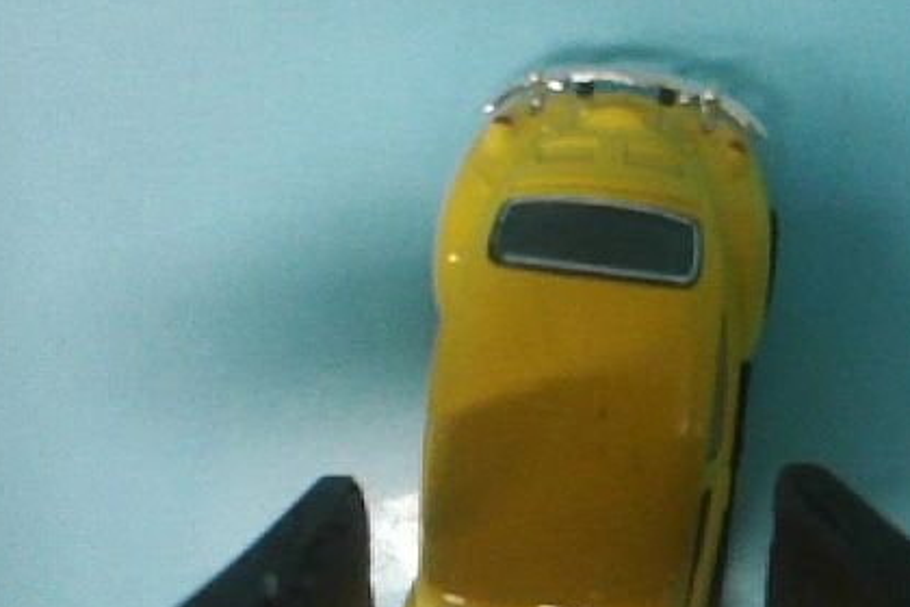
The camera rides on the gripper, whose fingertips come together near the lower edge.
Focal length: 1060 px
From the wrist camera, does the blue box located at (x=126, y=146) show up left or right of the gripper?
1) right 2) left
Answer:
2
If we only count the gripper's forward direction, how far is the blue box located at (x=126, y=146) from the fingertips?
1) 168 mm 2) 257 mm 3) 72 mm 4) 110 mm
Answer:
3
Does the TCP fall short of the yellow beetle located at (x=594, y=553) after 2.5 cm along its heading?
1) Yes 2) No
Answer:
2
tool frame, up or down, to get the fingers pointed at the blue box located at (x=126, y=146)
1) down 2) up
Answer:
2
